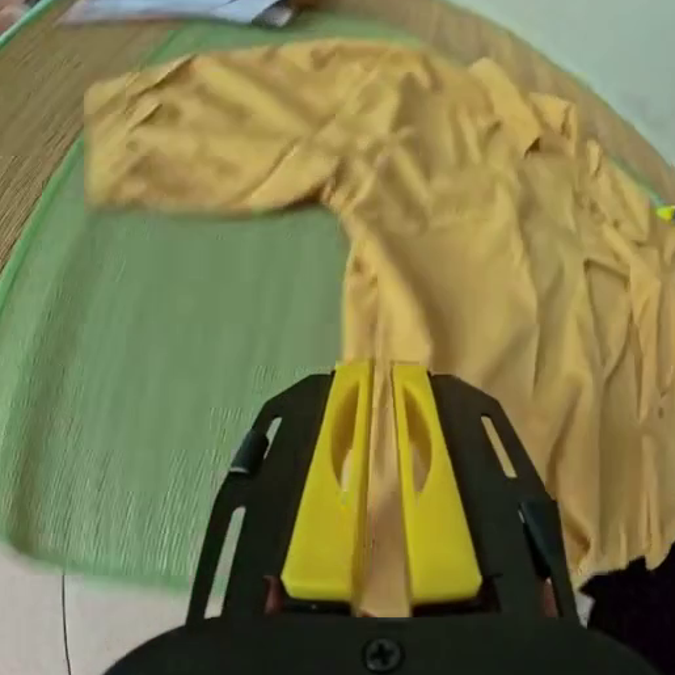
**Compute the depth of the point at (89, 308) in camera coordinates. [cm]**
16.3 cm

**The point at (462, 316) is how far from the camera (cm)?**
21.3 cm

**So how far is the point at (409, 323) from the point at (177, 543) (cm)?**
15.6 cm

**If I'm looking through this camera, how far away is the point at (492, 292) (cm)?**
22.7 cm

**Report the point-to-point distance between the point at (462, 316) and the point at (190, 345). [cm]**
15.2 cm

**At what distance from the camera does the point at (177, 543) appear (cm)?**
13.6 cm

